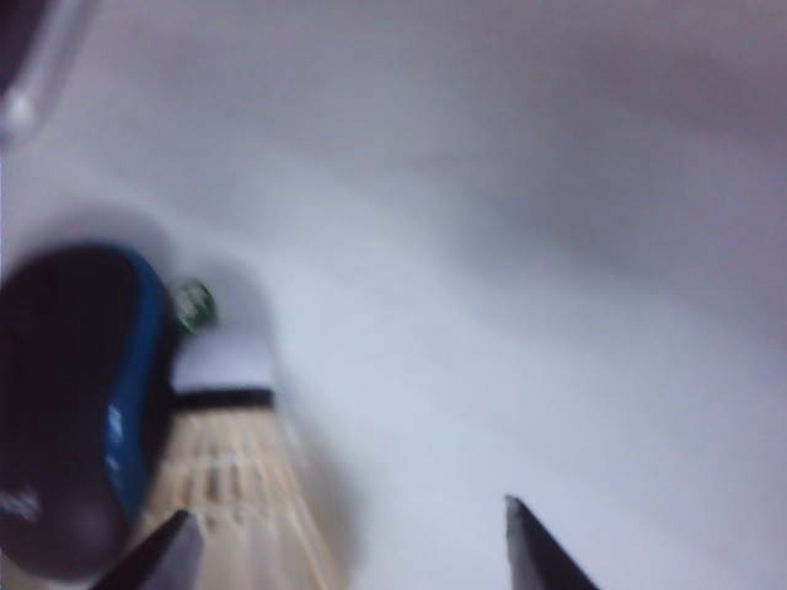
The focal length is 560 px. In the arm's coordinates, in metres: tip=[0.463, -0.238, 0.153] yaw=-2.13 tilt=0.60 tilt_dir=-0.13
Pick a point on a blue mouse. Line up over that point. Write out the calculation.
Blue mouse: at (74, 407)
Where the gripper would land: (434, 439)
Gap right in the picture ≈ -0.084 m
Gap up in the picture ≈ 0.009 m
Picture right, in the arm's axes = (cos(yaw), sin(yaw)) = (cos(-2.13), sin(-2.13)) = (-0.531, -0.848)
Picture up, in the arm's axes = (-sin(yaw), cos(yaw)) = (0.848, -0.531)
Move = gap right × picture right + gap up × picture up = -0.084 × (-0.531, -0.848) + 0.009 × (0.848, -0.531) = (0.052, 0.066) m
Target = tip + move = (0.463, -0.238) + (0.052, 0.066) = (0.515, -0.172) m
Distance to move = √(0.052² + 0.066²) = 0.084 m
Lined up before the move (within 0.02 m)? 0.084 ≥ 0.02, so no
